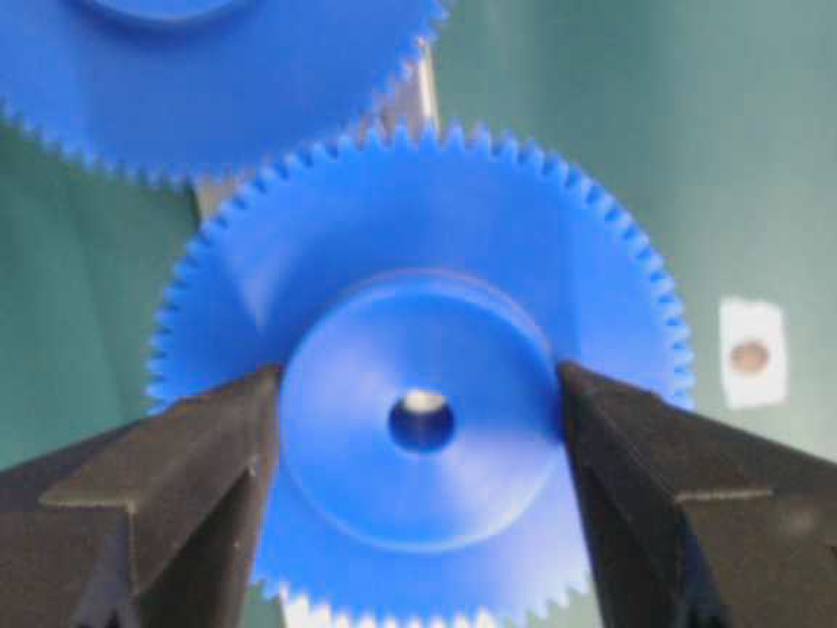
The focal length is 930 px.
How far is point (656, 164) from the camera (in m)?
0.253
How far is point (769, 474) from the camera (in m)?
0.103
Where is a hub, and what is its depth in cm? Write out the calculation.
Position in the image: (423, 422)
Opposite edges: (281, 411), (557, 411)
Size in the image = 557 − 281 = 276 px
Real size ≈ 4.6 cm
Depth = focal length × real size ÷ size in the image = 930 × 4.6 ÷ 276 = 15.5 cm
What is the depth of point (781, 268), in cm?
26.1
